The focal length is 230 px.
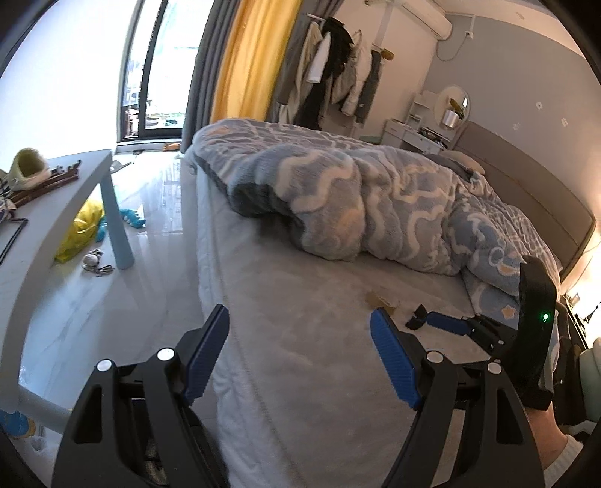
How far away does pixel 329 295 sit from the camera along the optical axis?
304mm

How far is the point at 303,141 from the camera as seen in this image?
0.823 metres

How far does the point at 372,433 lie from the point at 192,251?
2.971ft

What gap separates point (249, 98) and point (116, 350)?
5.778 feet

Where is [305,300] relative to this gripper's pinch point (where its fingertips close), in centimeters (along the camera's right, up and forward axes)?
(0.9, -3.0, 15.6)

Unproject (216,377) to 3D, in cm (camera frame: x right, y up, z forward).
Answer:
(-11.6, -18.0, 27.4)

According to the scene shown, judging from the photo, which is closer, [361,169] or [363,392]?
[363,392]

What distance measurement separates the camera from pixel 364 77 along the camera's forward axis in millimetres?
1469

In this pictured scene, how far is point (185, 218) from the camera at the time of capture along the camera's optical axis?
103.3 cm

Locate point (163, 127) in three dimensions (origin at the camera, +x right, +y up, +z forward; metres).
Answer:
(-1.273, 1.143, 1.676)

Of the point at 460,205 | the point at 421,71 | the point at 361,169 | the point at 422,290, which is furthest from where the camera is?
the point at 421,71

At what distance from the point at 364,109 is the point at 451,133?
956 mm

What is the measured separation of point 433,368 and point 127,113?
8.040ft

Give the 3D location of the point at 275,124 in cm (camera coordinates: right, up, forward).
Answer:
(-10.5, 56.0, 92.1)

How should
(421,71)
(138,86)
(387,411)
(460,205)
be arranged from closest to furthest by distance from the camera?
1. (387,411)
2. (460,205)
3. (138,86)
4. (421,71)

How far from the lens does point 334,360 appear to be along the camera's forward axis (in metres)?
0.227

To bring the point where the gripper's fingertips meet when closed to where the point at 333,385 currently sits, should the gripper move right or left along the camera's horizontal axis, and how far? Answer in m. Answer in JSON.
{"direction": "right", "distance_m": 0.036}

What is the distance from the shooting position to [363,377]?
216 mm

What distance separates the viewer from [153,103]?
1.464m

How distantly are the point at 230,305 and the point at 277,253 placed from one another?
0.357 ft

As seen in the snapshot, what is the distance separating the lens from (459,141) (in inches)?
60.36

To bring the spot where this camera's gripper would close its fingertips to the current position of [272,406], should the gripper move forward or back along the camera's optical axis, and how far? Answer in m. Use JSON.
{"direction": "forward", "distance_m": 0.050}

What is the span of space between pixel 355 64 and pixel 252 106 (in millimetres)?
909

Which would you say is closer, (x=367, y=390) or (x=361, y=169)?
(x=367, y=390)

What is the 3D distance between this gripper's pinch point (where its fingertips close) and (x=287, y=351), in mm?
120

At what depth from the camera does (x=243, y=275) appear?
303 mm

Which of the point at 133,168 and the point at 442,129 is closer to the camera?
the point at 133,168
